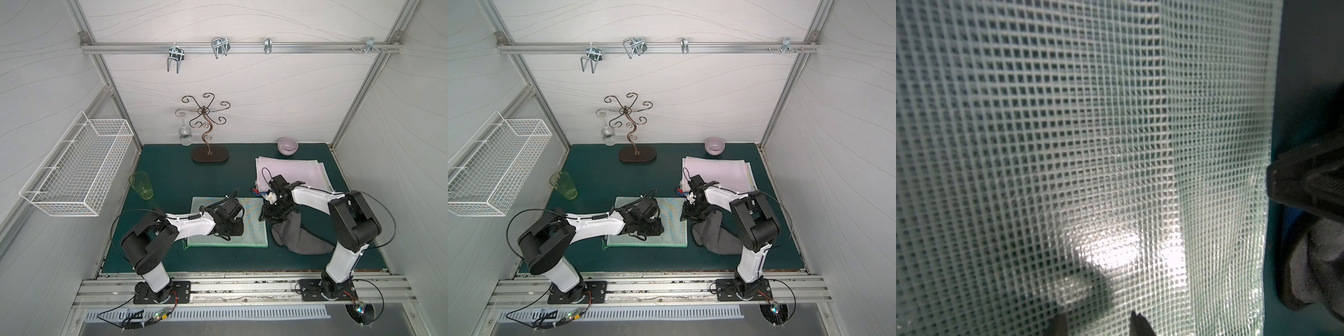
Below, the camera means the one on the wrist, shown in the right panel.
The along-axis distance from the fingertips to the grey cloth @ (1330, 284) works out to 5.1 centimetres.
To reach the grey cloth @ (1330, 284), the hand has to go right.
